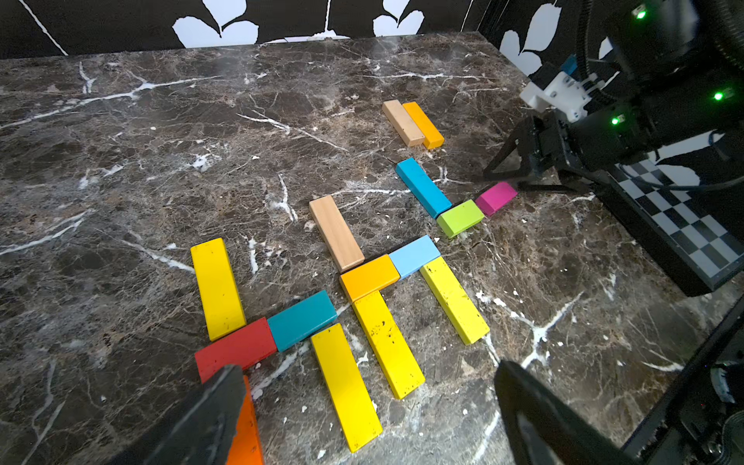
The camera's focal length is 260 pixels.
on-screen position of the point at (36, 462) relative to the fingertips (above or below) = below
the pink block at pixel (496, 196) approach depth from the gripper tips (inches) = 11
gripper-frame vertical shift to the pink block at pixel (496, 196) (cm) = down: 4
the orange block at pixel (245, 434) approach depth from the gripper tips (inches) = 2
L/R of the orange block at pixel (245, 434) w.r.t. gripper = left
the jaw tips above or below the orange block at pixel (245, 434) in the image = above
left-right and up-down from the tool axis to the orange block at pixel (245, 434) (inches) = left: 4, down: 5
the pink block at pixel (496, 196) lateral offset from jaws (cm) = right: 19
